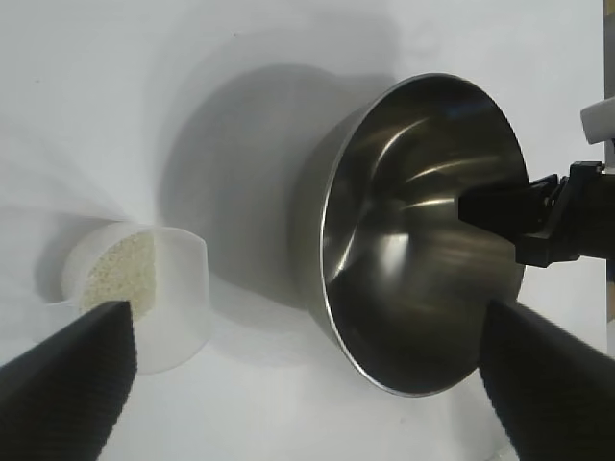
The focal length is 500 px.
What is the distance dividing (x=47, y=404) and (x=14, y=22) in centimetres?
26.1

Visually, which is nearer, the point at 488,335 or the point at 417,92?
the point at 488,335

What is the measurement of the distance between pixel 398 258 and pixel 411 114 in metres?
0.12

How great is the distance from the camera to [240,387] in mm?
372

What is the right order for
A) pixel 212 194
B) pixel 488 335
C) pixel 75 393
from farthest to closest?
pixel 212 194 > pixel 488 335 > pixel 75 393

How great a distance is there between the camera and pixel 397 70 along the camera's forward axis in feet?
1.49

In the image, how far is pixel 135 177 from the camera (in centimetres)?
31.5

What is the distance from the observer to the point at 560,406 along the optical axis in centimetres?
9.2

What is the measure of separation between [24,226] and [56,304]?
0.161ft

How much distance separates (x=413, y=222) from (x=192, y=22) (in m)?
0.23

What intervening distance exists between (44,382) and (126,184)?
245 millimetres

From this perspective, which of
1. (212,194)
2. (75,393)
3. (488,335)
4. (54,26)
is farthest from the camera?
(212,194)

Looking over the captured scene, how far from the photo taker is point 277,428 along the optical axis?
395 millimetres

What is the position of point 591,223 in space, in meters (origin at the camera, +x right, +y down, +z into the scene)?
(0.168, 0.003, 0.303)

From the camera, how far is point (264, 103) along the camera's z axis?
37.1 cm

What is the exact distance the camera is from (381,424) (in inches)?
18.43

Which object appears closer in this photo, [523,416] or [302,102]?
[523,416]

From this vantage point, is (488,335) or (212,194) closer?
(488,335)

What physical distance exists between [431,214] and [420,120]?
0.08 metres

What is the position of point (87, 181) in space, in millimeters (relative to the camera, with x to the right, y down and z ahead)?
(-135, -21, 298)

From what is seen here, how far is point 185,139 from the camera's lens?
13.17 inches

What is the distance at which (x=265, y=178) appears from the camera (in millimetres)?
374

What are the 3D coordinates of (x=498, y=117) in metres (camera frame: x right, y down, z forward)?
(0.130, -0.071, 0.352)
